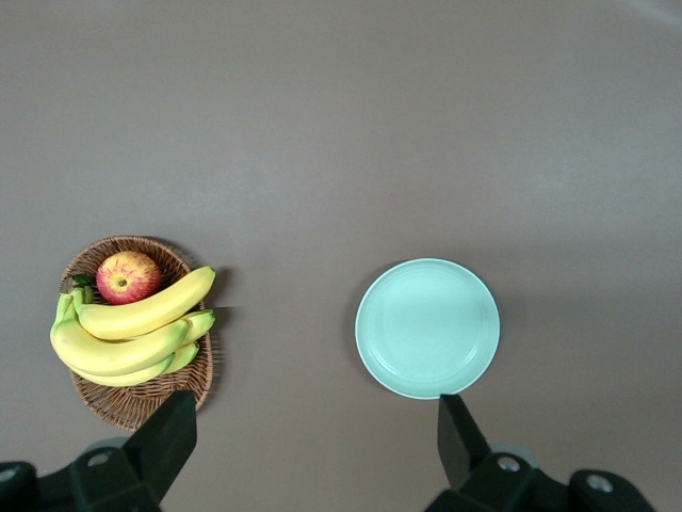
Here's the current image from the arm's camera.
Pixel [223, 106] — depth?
56.8 centimetres
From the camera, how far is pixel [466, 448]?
11.5 centimetres
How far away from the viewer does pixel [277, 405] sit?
60.8 centimetres
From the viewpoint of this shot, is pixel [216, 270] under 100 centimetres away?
yes
